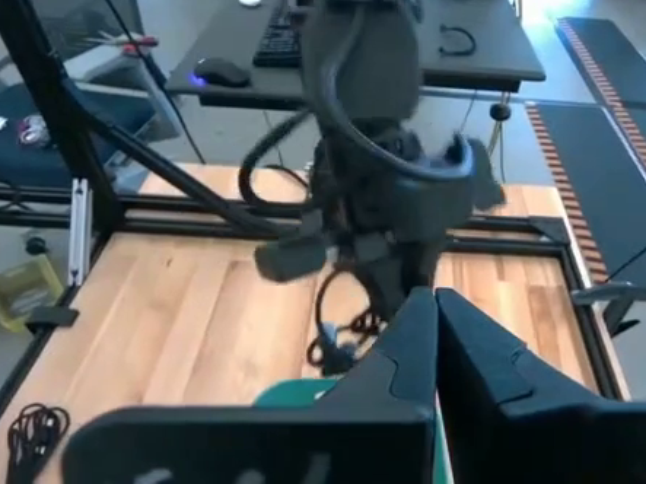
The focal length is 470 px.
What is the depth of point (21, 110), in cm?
146.9
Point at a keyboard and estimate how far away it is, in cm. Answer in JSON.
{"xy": [280, 47], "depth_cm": 107.1}
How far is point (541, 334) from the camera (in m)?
0.68
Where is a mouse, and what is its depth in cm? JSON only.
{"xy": [218, 70], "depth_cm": 98.7}
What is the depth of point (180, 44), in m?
2.83
